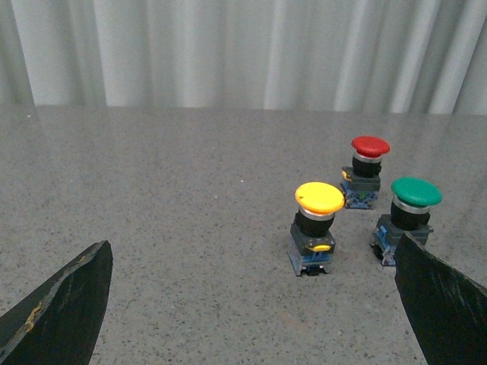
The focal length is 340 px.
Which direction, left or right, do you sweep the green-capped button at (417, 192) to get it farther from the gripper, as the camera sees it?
Right.
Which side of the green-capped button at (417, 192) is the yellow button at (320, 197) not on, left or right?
Right.
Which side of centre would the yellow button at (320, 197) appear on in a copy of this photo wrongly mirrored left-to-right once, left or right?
Left.
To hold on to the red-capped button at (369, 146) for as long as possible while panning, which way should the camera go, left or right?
Right.
